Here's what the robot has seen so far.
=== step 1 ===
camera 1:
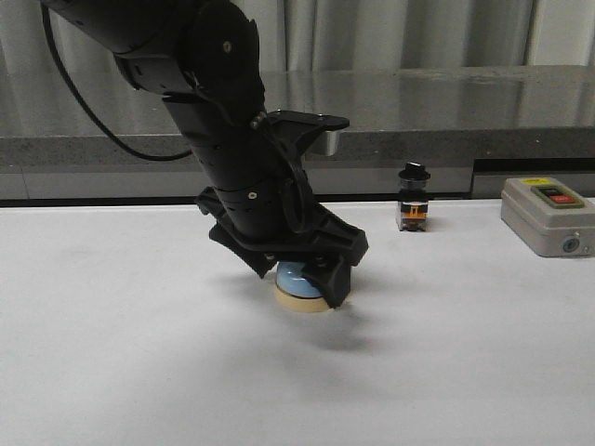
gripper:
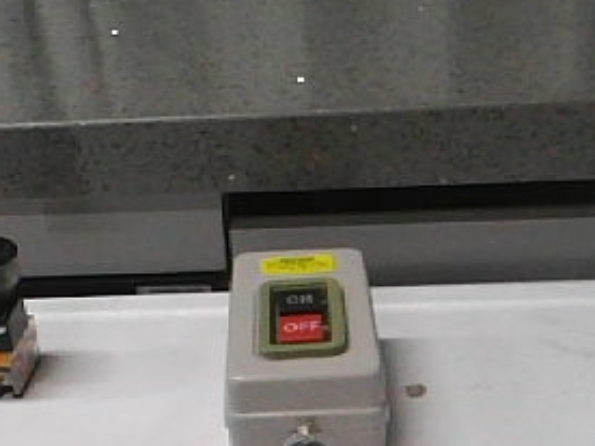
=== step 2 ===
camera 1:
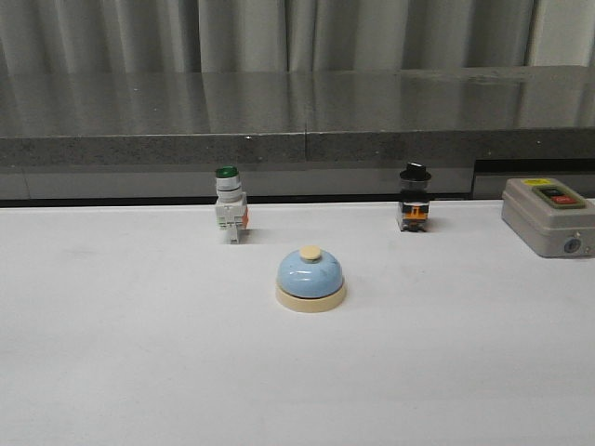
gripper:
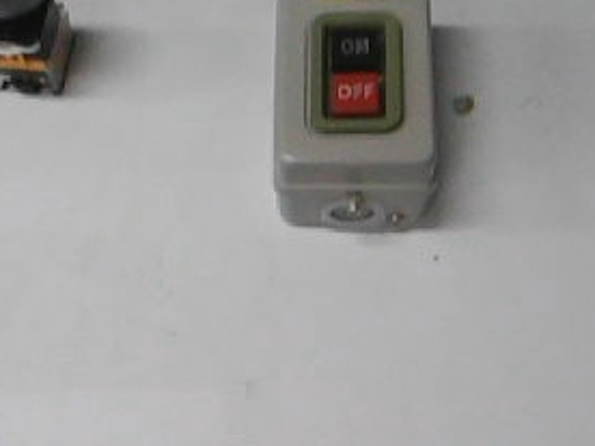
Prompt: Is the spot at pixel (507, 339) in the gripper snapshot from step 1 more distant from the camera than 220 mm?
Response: yes

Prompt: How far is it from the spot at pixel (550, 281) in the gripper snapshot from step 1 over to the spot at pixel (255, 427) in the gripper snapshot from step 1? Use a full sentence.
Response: The distance of the spot at pixel (550, 281) in the gripper snapshot from step 1 from the spot at pixel (255, 427) in the gripper snapshot from step 1 is about 211 mm.

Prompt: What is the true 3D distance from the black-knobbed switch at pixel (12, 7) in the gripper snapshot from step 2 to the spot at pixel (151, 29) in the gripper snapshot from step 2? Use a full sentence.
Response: A straight line from the black-knobbed switch at pixel (12, 7) in the gripper snapshot from step 2 to the spot at pixel (151, 29) in the gripper snapshot from step 2 would be 80 mm long.

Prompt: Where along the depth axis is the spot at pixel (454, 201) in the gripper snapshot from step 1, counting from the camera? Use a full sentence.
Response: The range from the camera to the spot at pixel (454, 201) in the gripper snapshot from step 1 is 525 mm.

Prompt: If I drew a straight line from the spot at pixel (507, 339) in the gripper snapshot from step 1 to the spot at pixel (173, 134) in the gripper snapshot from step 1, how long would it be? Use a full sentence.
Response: The straight-line distance between the spot at pixel (507, 339) in the gripper snapshot from step 1 and the spot at pixel (173, 134) in the gripper snapshot from step 1 is 178 mm.

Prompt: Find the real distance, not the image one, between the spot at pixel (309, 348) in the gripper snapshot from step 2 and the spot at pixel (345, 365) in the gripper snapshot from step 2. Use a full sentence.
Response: The segment joining the spot at pixel (309, 348) in the gripper snapshot from step 2 and the spot at pixel (345, 365) in the gripper snapshot from step 2 has a length of 15 mm.

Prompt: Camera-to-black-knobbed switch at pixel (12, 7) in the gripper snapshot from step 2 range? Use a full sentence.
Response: Judging by eye, the black-knobbed switch at pixel (12, 7) in the gripper snapshot from step 2 is 400 mm from the camera.

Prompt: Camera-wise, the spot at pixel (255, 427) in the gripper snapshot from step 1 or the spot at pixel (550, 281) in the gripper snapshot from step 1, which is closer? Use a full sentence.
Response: Between the spot at pixel (255, 427) in the gripper snapshot from step 1 and the spot at pixel (550, 281) in the gripper snapshot from step 1, the one closer to the camera is the spot at pixel (255, 427) in the gripper snapshot from step 1.

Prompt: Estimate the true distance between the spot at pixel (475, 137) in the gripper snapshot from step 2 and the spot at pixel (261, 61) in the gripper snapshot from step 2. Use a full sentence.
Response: The estimated distance from the spot at pixel (261, 61) in the gripper snapshot from step 2 to the spot at pixel (475, 137) in the gripper snapshot from step 2 is 95 mm.

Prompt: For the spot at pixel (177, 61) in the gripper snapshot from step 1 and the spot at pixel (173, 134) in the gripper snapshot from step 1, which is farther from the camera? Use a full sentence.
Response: Between the spot at pixel (177, 61) in the gripper snapshot from step 1 and the spot at pixel (173, 134) in the gripper snapshot from step 1, the more distant from the lens is the spot at pixel (177, 61) in the gripper snapshot from step 1.

